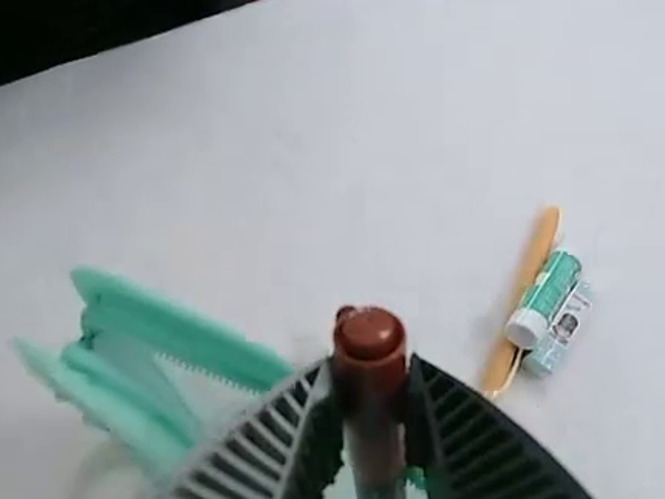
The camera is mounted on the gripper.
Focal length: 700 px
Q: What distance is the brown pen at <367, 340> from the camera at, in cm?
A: The camera is 12 cm from the brown pen at <367, 340>.
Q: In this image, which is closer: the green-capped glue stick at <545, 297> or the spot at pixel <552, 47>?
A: The green-capped glue stick at <545, 297> is nearer.
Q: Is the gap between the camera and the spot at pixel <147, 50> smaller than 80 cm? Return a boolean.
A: True
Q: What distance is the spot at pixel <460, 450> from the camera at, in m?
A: It's roughly 0.11 m from the lens.
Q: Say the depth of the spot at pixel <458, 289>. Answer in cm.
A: It's 40 cm away.
